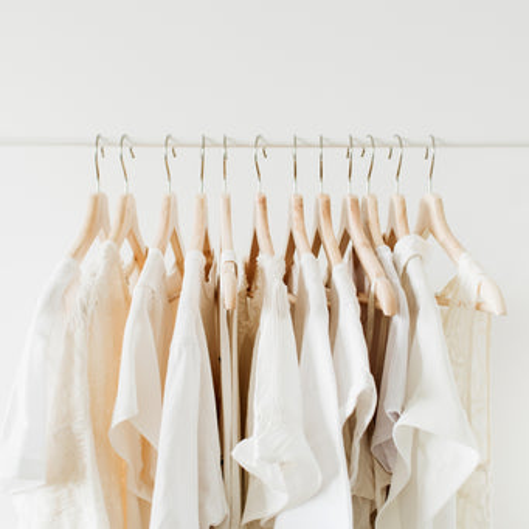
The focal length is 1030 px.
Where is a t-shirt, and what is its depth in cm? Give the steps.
Location: (318, 407)
Endpoints: (309, 255), (325, 525)
Span in the image = √((325 − 309)² + (525 − 255)²) = 270 px
Physical span ≈ 37.4 cm
Depth = focal length × physical span / span in the image = 1030 × 37.4 / 270 = 142.7 cm
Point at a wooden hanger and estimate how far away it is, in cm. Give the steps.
Location: (450, 241)
Endpoints: (427, 146), (495, 314)
Span in the image = √((495 − 427)² + (314 − 146)²) = 181 px
Physical span ≈ 28.3 cm
Depth = focal length × physical span / span in the image = 1030 × 28.3 / 181 = 161.0 cm
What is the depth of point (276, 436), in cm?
137.8
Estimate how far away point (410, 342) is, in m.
1.537
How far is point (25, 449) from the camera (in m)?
1.358
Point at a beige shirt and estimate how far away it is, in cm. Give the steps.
Location: (191, 414)
Endpoints: (185, 526), (197, 250)
Span in the image = √((197 − 185)² + (526 − 250)²) = 276 px
Physical span ≈ 37.4 cm
Depth = focal length × physical span / span in the image = 1030 × 37.4 / 276 = 139.6 cm
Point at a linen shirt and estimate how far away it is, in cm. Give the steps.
Location: (107, 368)
Endpoints: (104, 244), (110, 526)
Span in the image = √((110 − 104)² + (526 − 244)²) = 282 px
Physical span ≈ 40.4 cm
Depth = focal length × physical span / span in the image = 1030 × 40.4 / 282 = 147.6 cm
